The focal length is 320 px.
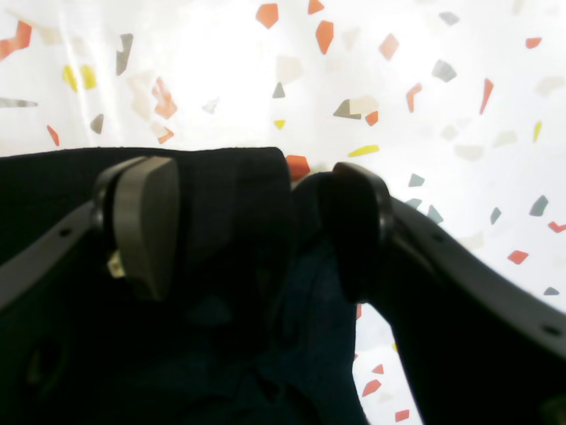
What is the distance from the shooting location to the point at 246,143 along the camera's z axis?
138 mm

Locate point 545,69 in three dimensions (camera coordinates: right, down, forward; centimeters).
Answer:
(11.0, -6.1, 14.7)

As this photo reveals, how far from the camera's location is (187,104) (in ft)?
0.430

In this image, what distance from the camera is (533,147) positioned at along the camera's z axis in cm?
15.5

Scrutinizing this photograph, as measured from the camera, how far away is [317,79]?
136mm

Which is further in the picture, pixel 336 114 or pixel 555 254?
pixel 555 254

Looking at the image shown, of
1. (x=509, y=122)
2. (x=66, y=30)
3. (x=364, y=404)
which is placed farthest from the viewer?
(x=364, y=404)

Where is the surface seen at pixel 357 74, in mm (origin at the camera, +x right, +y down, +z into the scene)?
(30, -57, 138)

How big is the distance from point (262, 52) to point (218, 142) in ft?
0.131

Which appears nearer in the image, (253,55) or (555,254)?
(253,55)

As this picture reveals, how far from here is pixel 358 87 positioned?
0.139m

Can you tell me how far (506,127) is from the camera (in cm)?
15.2

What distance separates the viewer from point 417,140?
148mm

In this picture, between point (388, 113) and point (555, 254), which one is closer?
point (388, 113)

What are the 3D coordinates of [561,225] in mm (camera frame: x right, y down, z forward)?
(132, 6, 167)

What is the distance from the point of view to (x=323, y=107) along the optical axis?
5.47 inches

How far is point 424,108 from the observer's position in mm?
145

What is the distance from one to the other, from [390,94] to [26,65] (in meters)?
0.149

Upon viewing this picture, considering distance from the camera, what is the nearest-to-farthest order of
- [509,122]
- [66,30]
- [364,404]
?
[66,30] < [509,122] < [364,404]

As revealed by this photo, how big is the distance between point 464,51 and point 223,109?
0.337ft

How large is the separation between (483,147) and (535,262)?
66 mm
